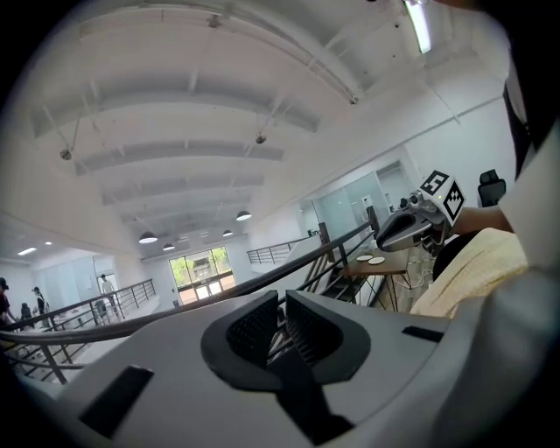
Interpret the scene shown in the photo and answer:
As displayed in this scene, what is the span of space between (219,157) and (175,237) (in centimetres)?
521.0

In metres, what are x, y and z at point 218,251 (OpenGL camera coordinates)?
(-3.637, -1.574, -7.299)

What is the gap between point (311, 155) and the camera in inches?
132.70

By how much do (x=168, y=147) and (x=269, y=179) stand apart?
3.59m

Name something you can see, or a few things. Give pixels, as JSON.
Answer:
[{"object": "clothing", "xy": [472, 276]}]

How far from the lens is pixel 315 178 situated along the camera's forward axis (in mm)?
3454

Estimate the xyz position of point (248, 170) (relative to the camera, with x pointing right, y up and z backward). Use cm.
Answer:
(-110.0, 194.2, -441.2)

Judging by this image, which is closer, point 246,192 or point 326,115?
point 326,115

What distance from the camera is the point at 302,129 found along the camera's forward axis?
2.85m

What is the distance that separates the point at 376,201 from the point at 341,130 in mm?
2734

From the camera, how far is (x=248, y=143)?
124.57 inches

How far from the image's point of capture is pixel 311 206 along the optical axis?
5.80 meters

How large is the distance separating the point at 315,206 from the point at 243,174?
3202mm

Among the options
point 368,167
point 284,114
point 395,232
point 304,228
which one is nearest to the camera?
point 395,232

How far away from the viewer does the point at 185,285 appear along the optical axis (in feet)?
20.86

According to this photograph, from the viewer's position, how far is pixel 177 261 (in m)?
6.28

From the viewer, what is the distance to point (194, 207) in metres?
4.84

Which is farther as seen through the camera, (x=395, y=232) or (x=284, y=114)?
(x=284, y=114)
